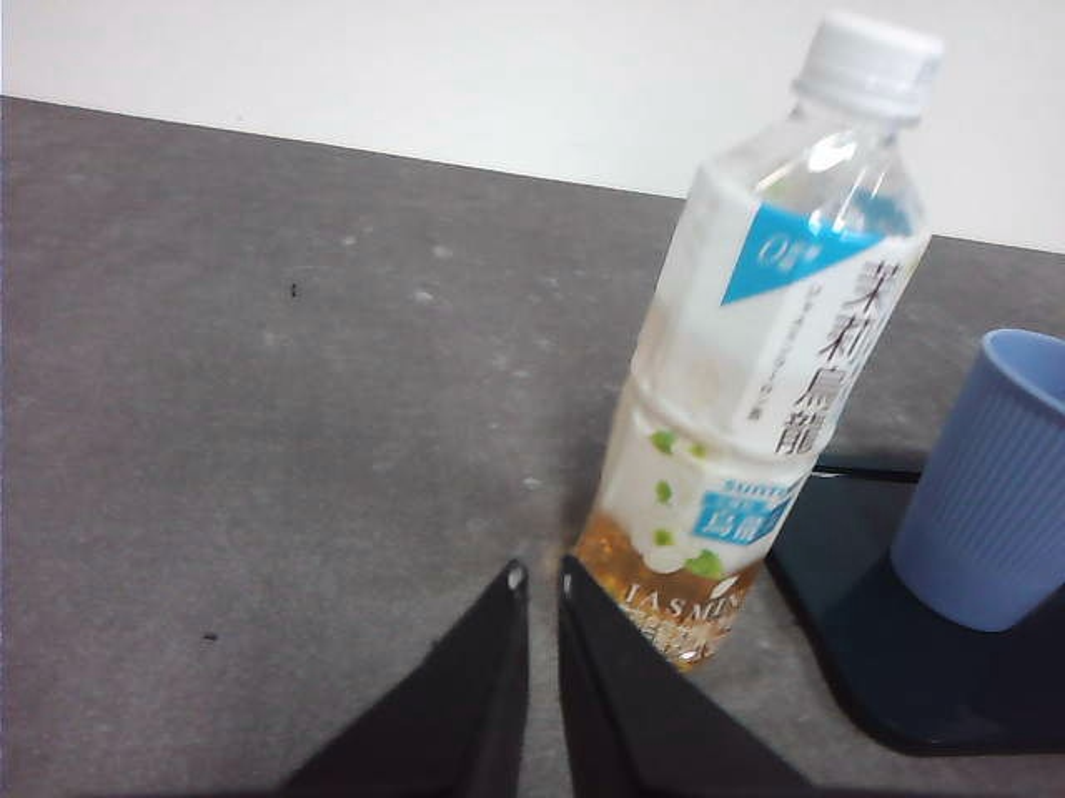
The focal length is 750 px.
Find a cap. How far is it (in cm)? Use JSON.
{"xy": [867, 65], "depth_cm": 17.6}
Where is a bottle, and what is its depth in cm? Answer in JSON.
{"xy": [801, 236], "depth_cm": 18.3}
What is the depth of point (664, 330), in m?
0.218
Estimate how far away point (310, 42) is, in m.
0.611
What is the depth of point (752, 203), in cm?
18.6
